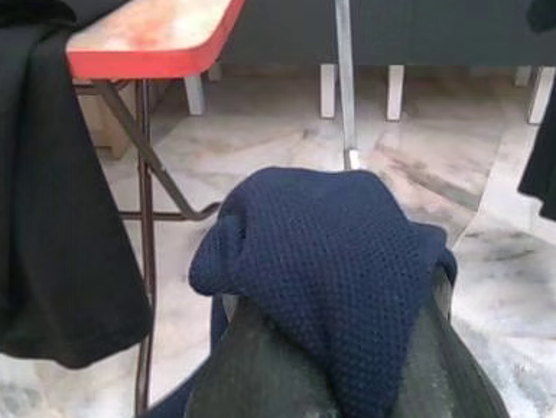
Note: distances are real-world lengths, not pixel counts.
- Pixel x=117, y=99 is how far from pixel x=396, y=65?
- Best guess: 0.871 m.
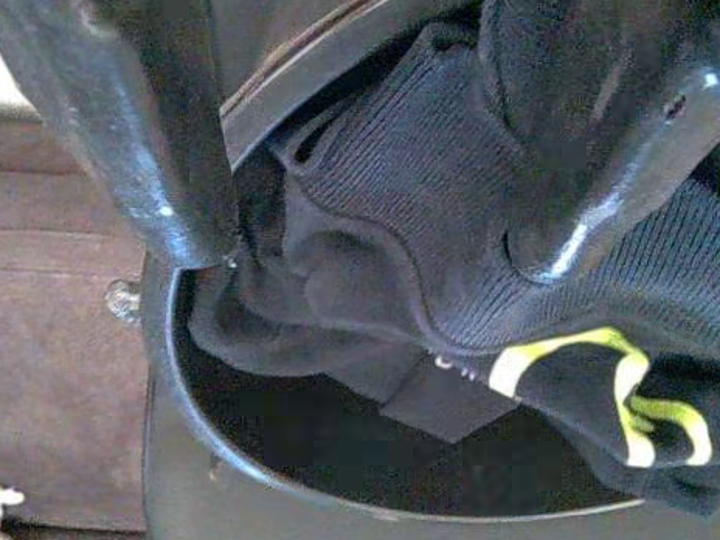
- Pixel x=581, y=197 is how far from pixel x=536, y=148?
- Best guess: 0.012 m.
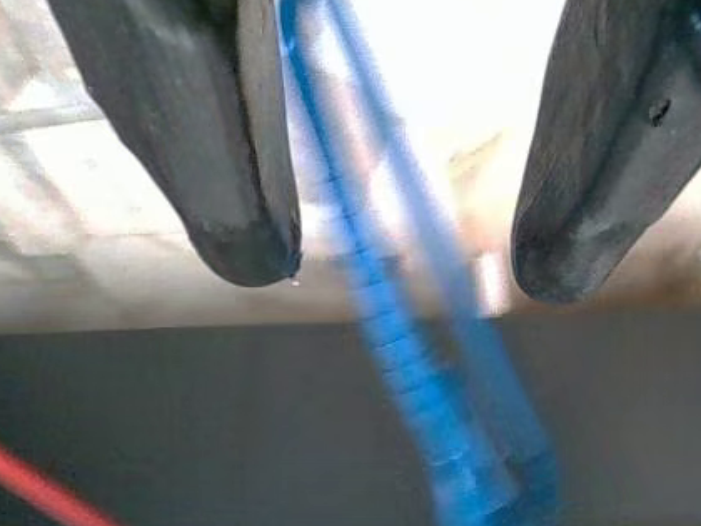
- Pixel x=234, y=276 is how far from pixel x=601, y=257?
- Best guess: 0.049 m.
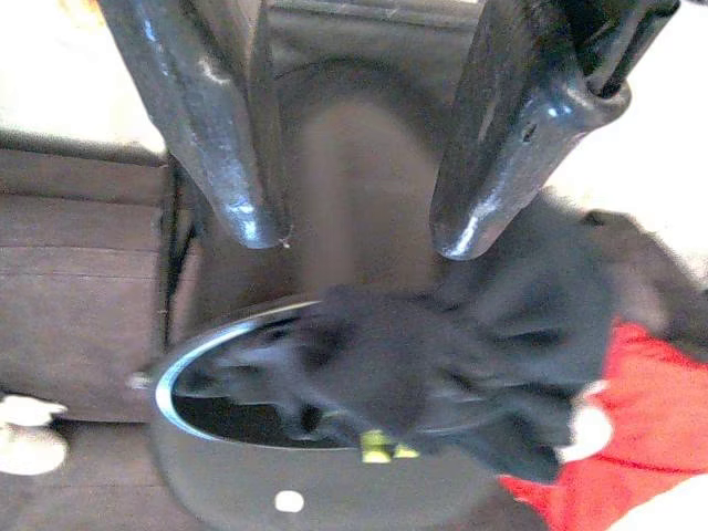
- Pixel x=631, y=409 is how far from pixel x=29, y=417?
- Best guess: 0.967 m.
